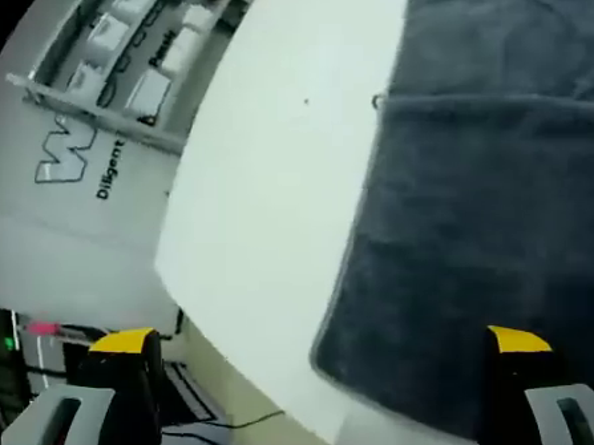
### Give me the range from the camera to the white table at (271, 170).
~18.8 inches

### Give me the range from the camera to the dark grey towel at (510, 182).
~8.1 inches

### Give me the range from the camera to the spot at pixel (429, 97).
~11.2 inches

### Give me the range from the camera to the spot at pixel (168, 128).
~87.6 inches

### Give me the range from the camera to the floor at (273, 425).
~54.7 inches

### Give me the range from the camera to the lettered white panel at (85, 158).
~73.2 inches

